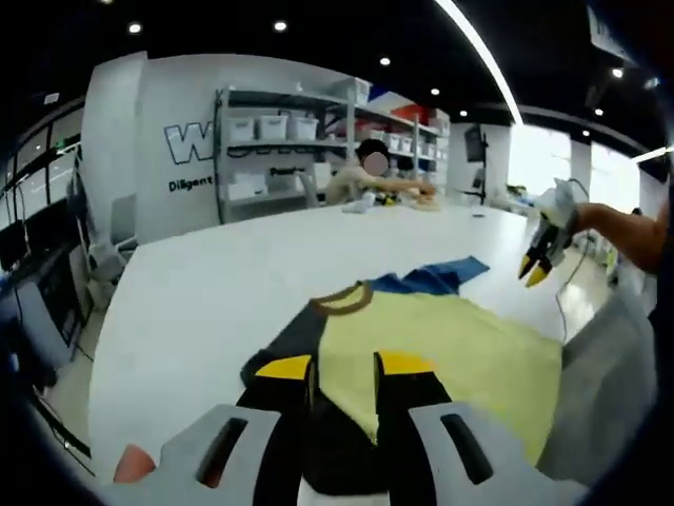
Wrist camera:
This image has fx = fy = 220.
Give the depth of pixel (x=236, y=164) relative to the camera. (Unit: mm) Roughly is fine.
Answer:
2285
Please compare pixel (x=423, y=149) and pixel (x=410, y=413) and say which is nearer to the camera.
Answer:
pixel (x=410, y=413)
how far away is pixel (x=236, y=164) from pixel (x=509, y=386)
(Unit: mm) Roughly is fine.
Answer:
2826
